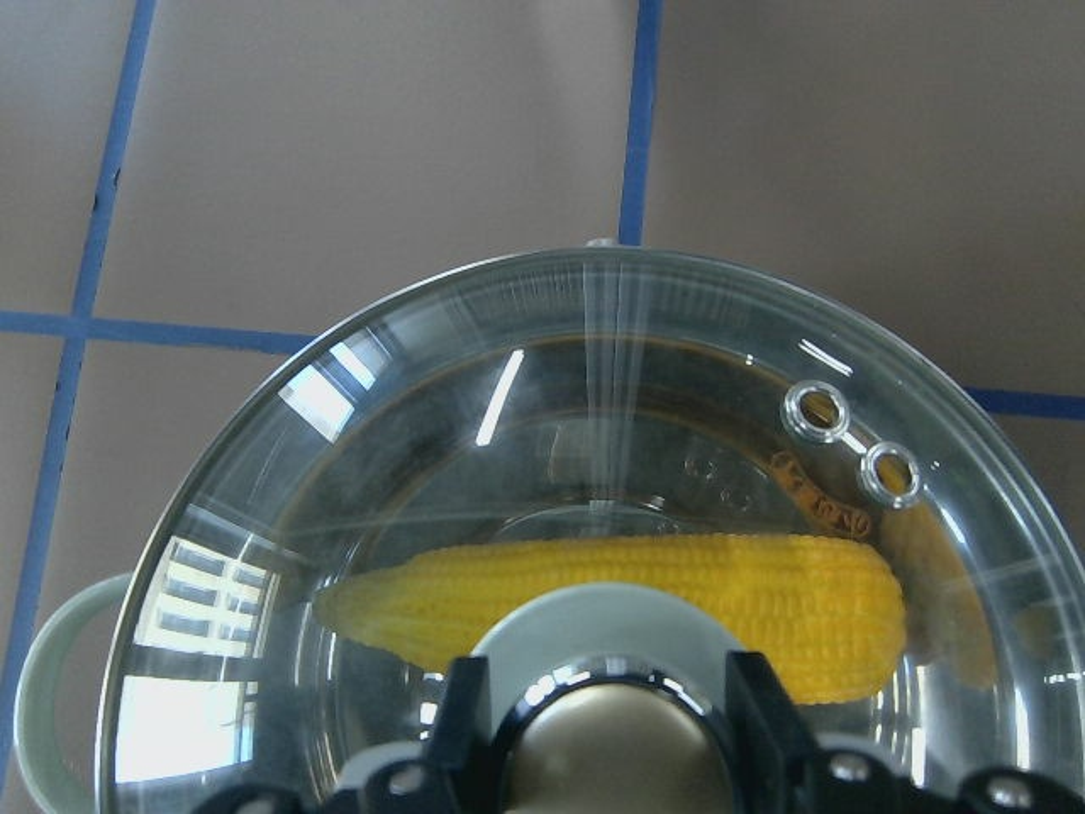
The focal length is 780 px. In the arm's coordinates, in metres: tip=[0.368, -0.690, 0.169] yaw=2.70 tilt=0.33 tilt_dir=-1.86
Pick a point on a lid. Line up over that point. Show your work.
Lid: at (582, 390)
Going straight down, the gripper lands at: (605, 696)
Gap right in the picture ≈ -0.003 m
Gap up in the picture ≈ 0.081 m
Picture right, in the arm's axes = (cos(yaw), sin(yaw)) = (cos(2.70), sin(2.70)) = (-0.904, 0.427)
Picture up, in the arm's axes = (-sin(yaw), cos(yaw)) = (-0.427, -0.904)
Move = gap right × picture right + gap up × picture up = -0.003 × (-0.904, 0.427) + 0.081 × (-0.427, -0.904) = (-0.032, -0.075) m
Target = tip + move = (0.368, -0.690) + (-0.032, -0.075) = (0.336, -0.765) m
Length of the move = √((-0.032)² + (-0.075)²) = 0.082 m
Lined up before moving (within 0.02 m)? 0.082 ≥ 0.02, so no
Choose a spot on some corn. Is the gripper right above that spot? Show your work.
Corn: at (816, 602)
Going straight down, the gripper lands at: (605, 696)
Gap right in the picture ≈ 0.063 m
Gap up in the picture ≈ 0.017 m
Picture right, in the arm's axes = (cos(yaw), sin(yaw)) = (cos(2.70), sin(2.70)) = (-0.904, 0.427)
Picture up, in the arm's axes = (-sin(yaw), cos(yaw)) = (-0.427, -0.904)
Move = gap right × picture right + gap up × picture up = 0.063 × (-0.904, 0.427) + 0.017 × (-0.427, -0.904) = (-0.064, 0.012) m
Target = tip + move = (0.368, -0.690) + (-0.064, 0.012) = (0.304, -0.678) m
Length of the move = √((-0.064)² + 0.012²) = 0.065 m
Lined up (within 0.02 m)? 0.065 ≥ 0.02, so no
